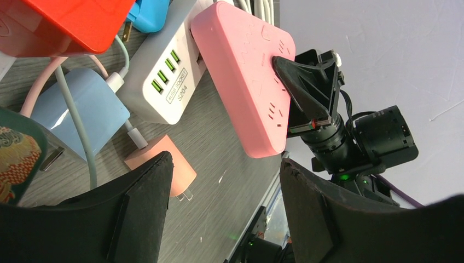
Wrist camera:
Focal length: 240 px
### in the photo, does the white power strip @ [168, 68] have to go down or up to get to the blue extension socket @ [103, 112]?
Down.

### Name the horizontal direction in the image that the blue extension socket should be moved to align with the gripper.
Right.

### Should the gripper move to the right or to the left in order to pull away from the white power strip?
Right.

